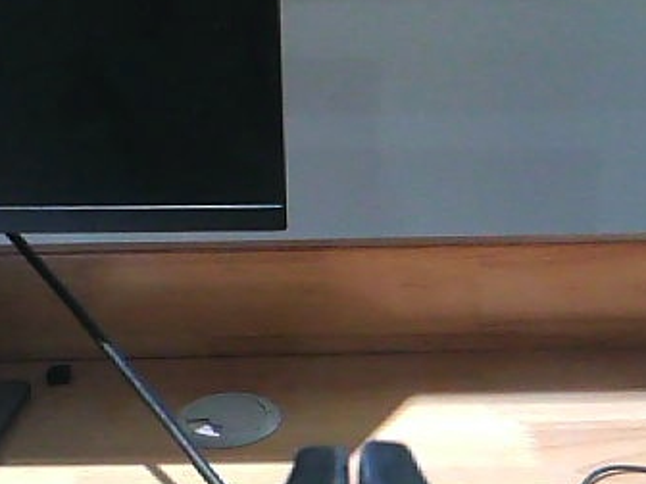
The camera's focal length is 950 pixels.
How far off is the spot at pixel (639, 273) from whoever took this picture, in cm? About 66 cm.
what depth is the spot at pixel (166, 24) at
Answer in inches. About 17 in.
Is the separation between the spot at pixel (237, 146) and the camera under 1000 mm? Yes.
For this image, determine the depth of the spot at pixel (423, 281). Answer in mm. About 660 mm.
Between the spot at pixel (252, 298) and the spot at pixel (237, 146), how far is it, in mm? About 235 mm.
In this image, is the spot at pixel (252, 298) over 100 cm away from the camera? No.
